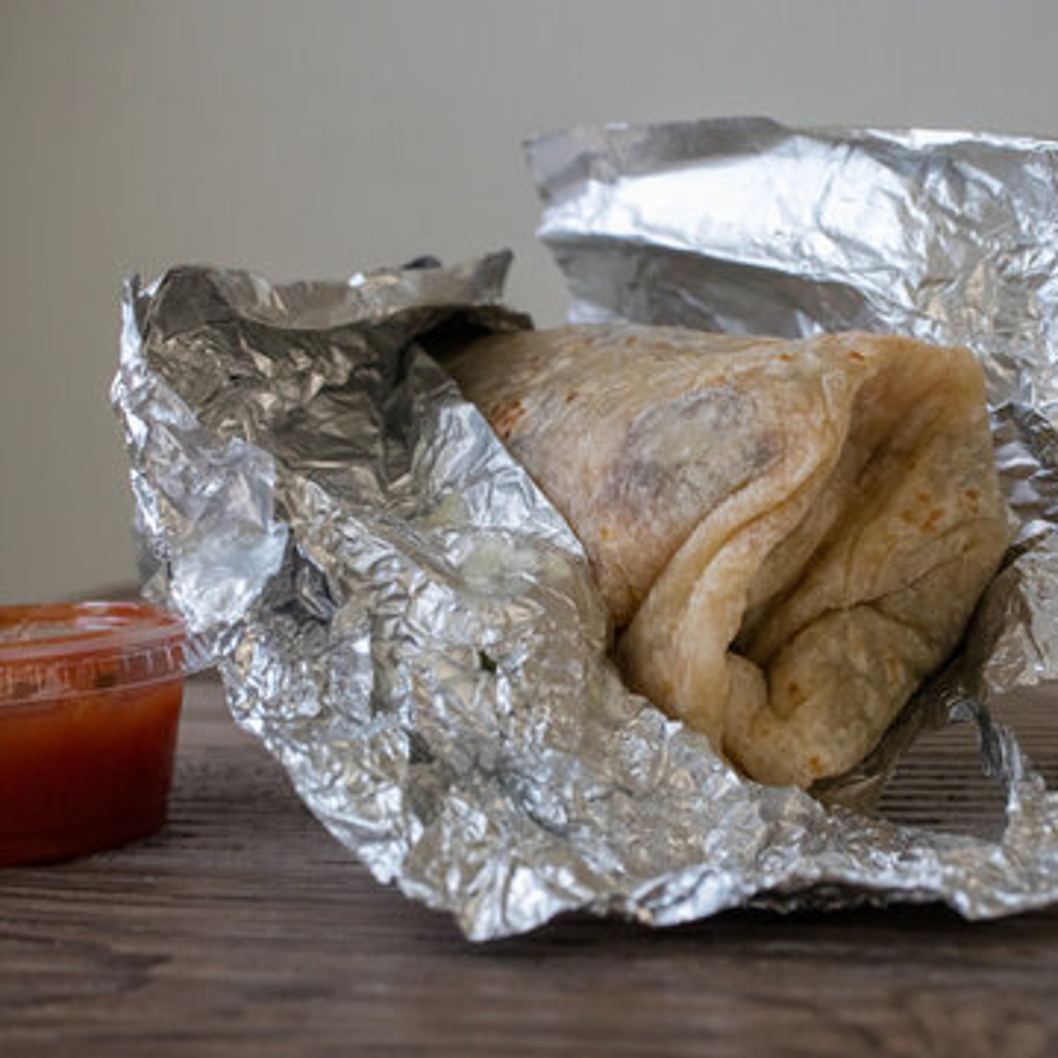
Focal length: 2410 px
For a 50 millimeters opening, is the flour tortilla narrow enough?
nope
